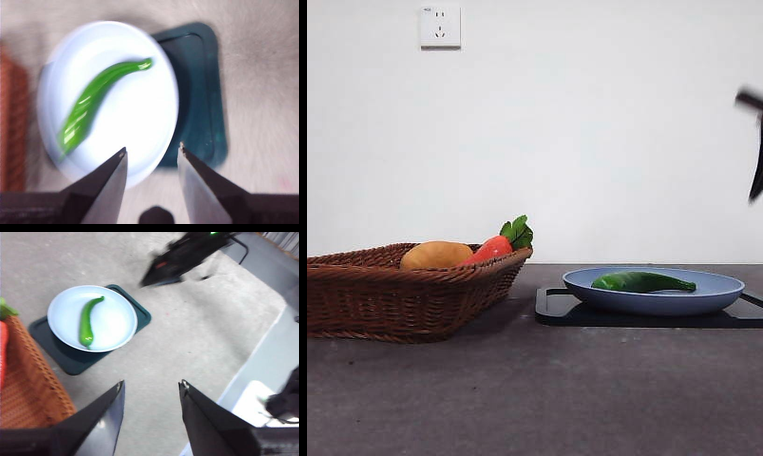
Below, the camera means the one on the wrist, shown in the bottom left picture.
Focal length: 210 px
- Figure out whether the point at (8, 332) or the plate at (115, 324) is nearer the camera. Reply in plain English.
- The point at (8, 332) is closer.
- How far apart, point to point, are the point at (8, 332) and the plate at (115, 324)? Give it in centimeters. Reply in plain English.
- The distance is about 22.5 centimeters.
- How far does the point at (166, 264) lie from the point of view of this shot? Give it in centimeters. Reply in plain English.
- Roughly 40.0 centimeters.
- What depth does the camera see the point at (110, 280) at? Give it in centimeters. Reply in plain English.
- The camera is 62.8 centimeters from the point at (110, 280).
- how far away is the point at (14, 326) from the camera in this shot
Give it in centimeters. Reply in plain English.
- Looks like 40.6 centimeters.
- i need the depth for the point at (21, 251)
Give it in centimeters. Reply in plain English.
- It's roughly 59.5 centimeters from the lens.
